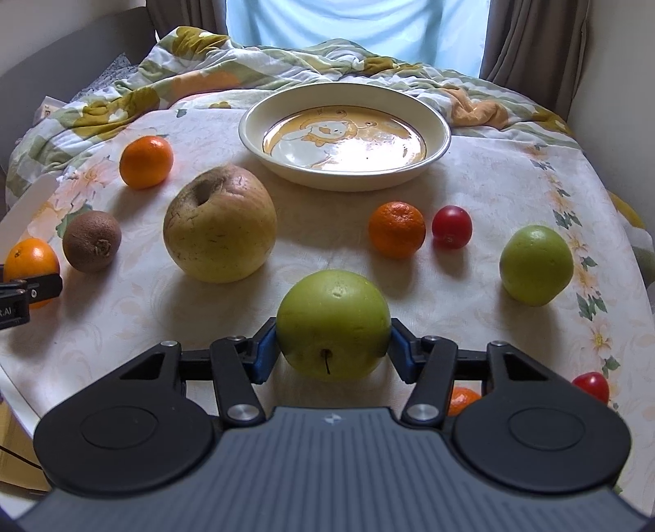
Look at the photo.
(1) From the camera's viewpoint, on which side of the small mandarin at pixel (396, 229) is the kiwi at pixel (91, 242) located: left or right?
A) right
B) left
Solution: B)
(2) If a tape measure were stretched from the small mandarin at pixel (396, 229) to the big yellow apple at pixel (219, 225), which way would it unroll in the image, right or left?
A) left
B) right
Solution: A)
(3) Taking error as where the robot ended minus where it should be, in image x increasing rightward: if it should be at the red tomato at pixel (452, 226) but ended at the big yellow apple at pixel (219, 225), is the error negative or positive?
A) positive
B) negative
Solution: B)
(4) In a nearest-first ordering of the small mandarin at pixel (396, 229) and the green apple at pixel (334, 319) by distance from the camera, would placing the green apple at pixel (334, 319) first be wrong or correct?
A) wrong
B) correct
Solution: B)
(5) Which half of the photo should I crop off to keep the kiwi at pixel (91, 242), right or left?
A) right
B) left
Solution: A)
